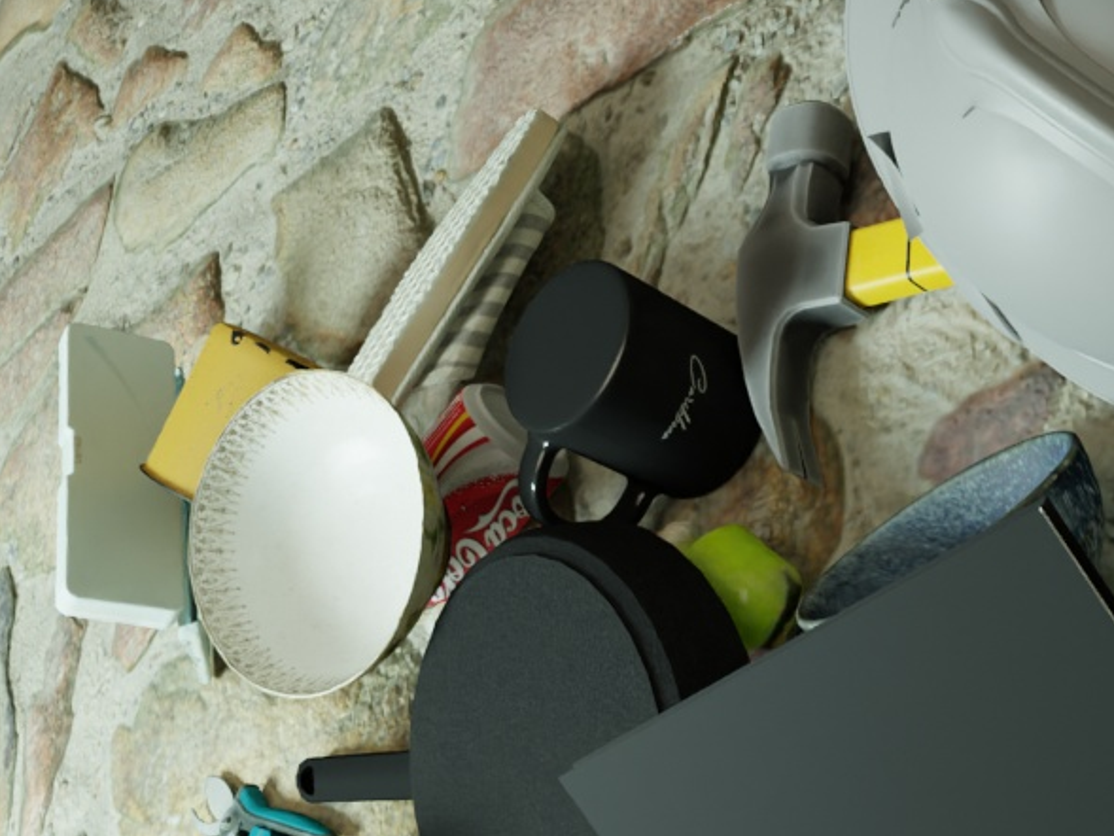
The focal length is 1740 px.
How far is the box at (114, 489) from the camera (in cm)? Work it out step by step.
Endpoints: (163, 341), (204, 680)
Physical size: about 19.9 cm
Size in pixels = sqrt((204 - 163)^2 + (680 - 341)^2) = 341 px
Depth = focal length * physical size / size in pixels = 1740 * 19.9 / 341 = 101.5 cm
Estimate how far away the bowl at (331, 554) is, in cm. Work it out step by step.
Endpoints: (315, 370), (315, 697)
Physical size: about 14.9 cm
Size in pixels = 697 - 370 = 327 px
Depth = focal length * physical size / size in pixels = 1740 * 14.9 / 327 = 79.3 cm
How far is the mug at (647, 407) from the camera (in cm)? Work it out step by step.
Endpoints: (625, 270), (625, 520)
Physical size: about 10.9 cm
Size in pixels = 520 - 270 = 250 px
Depth = focal length * physical size / size in pixels = 1740 * 10.9 / 250 = 75.9 cm
